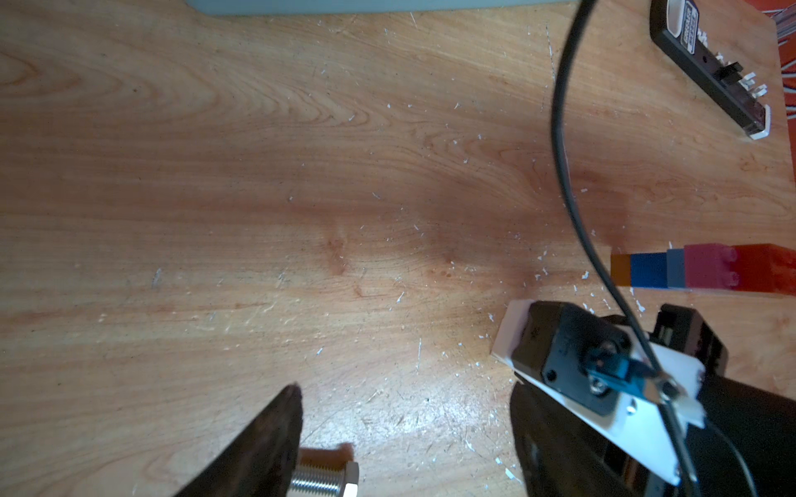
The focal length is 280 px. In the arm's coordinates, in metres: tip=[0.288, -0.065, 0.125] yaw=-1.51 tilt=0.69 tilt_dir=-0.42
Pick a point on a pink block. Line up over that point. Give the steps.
Pink block: pixel (709, 257)
Going straight down, the gripper lands at: (346, 336)
Offset right in the image ≈ 0.253 m
Offset up in the image ≈ 0.052 m
Image right, in the arm's axes = (cos(yaw), sin(yaw)) = (cos(-1.51), sin(-1.51)) = (0.061, -0.998)
Image up, in the arm's axes = (-sin(yaw), cos(yaw)) = (0.998, 0.061)
Move = offset right × image right + offset up × image up = 0.253 × (0.061, -0.998) + 0.052 × (0.998, 0.061) = (0.067, -0.249) m
New position = tip + move = (0.288, -0.065) + (0.067, -0.249) = (0.355, -0.314) m
Distance to move = √(0.067² + (-0.249)²) = 0.258 m
Already lined up (within 0.02 m)? 0.258 ≥ 0.02, so no
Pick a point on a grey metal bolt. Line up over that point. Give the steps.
Grey metal bolt: pixel (311, 477)
Going straight down, the gripper lands at: (346, 336)
Offset right in the image ≈ -0.022 m
Offset up in the image ≈ -0.077 m
Image right, in the arm's axes = (cos(yaw), sin(yaw)) = (cos(-1.51), sin(-1.51)) = (0.061, -0.998)
Image up, in the arm's axes = (-sin(yaw), cos(yaw)) = (0.998, 0.061)
Move = offset right × image right + offset up × image up = -0.022 × (0.061, -0.998) + (-0.077) × (0.998, 0.061) = (-0.078, 0.017) m
New position = tip + move = (0.288, -0.065) + (-0.078, 0.017) = (0.210, -0.048) m
Distance to move = √((-0.078)² + 0.017²) = 0.080 m
Already lined up (within 0.02 m)? 0.080 ≥ 0.02, so no
